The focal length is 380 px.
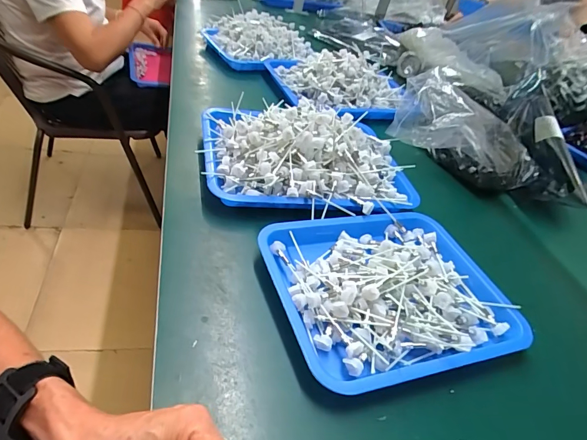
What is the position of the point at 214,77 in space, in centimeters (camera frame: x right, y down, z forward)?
(-19.0, -33.9, 88.9)

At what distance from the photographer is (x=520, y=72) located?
1152mm

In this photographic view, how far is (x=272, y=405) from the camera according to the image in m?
0.35

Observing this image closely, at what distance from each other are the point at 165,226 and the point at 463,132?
1.807ft

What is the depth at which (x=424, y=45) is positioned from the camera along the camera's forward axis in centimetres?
126.0

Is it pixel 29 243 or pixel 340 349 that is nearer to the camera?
pixel 340 349

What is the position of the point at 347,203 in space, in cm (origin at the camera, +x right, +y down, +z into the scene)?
(7.7, -2.5, 56.9)

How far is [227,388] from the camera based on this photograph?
35.2 cm

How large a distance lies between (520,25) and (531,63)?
10.2 cm

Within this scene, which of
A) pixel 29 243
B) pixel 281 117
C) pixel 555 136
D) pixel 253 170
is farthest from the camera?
pixel 29 243

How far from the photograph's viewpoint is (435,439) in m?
0.37

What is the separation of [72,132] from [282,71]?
77.3 cm

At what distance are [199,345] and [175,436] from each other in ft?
0.48

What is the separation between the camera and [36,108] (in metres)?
1.15

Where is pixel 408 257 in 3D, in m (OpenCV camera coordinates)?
(0.140, 0.047, 0.489)

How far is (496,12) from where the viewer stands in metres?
1.08

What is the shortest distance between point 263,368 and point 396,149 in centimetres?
59.1

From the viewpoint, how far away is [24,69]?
1.07m

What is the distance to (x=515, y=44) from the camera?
109.3cm

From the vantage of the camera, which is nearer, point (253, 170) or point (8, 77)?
point (253, 170)

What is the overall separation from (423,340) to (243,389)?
199 millimetres

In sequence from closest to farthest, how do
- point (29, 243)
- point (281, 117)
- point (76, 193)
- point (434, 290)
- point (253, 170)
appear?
point (434, 290), point (253, 170), point (281, 117), point (29, 243), point (76, 193)

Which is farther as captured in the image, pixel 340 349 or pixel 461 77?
pixel 461 77
